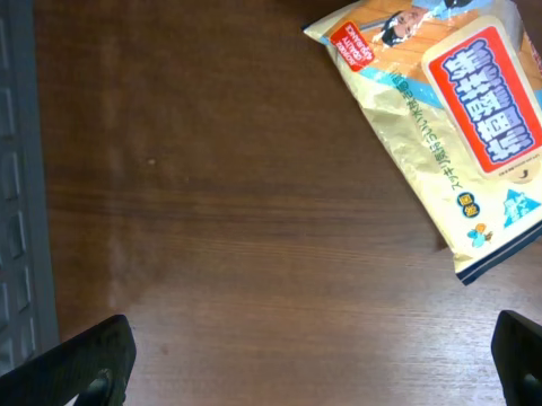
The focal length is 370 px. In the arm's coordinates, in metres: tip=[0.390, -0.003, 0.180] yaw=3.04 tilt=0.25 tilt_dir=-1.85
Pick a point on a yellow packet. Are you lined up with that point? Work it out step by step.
Yellow packet: pixel (439, 63)
Going straight down, the gripper lands at: (303, 196)
Offset right in the picture ≈ 0.086 m
Offset up in the picture ≈ 0.093 m
Picture right, in the arm's axes = (cos(yaw), sin(yaw)) = (cos(3.04), sin(3.04)) = (-0.995, 0.101)
Picture up, in the arm's axes = (-sin(yaw), cos(yaw)) = (-0.101, -0.995)
Move = offset right × picture right + offset up × picture up = 0.086 × (-0.995, 0.101) + 0.093 × (-0.101, -0.995) = (-0.095, -0.084) m
New position = tip + move = (0.390, -0.003) + (-0.095, -0.084) = (0.295, -0.087) m
Distance to move = √((-0.095)² + (-0.084)²) = 0.127 m
Lined up (within 0.02 m)? 0.127 ≥ 0.02, so no
